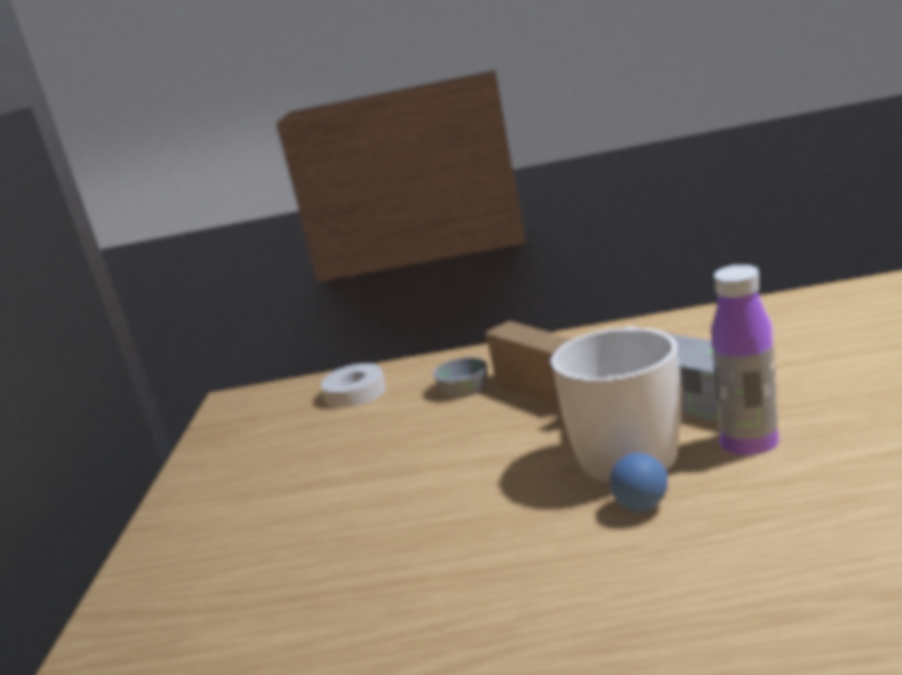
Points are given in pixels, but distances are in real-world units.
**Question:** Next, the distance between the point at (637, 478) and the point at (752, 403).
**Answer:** about 118 mm

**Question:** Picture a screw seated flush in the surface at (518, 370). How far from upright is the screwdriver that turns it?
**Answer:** about 90 deg

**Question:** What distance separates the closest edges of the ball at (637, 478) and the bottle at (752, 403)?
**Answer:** about 77 mm

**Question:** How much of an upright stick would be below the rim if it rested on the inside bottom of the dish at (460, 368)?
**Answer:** about 19 mm

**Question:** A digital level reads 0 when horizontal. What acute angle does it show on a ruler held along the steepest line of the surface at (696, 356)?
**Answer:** about 1 deg

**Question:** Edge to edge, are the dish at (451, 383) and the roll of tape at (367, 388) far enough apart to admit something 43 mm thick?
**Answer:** yes

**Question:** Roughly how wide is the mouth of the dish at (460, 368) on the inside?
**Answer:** about 53 mm

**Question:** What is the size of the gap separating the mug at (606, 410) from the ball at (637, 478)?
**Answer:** about 10 mm

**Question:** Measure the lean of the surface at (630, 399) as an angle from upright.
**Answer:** about 1 deg

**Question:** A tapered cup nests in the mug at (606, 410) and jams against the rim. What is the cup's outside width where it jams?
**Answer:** about 91 mm

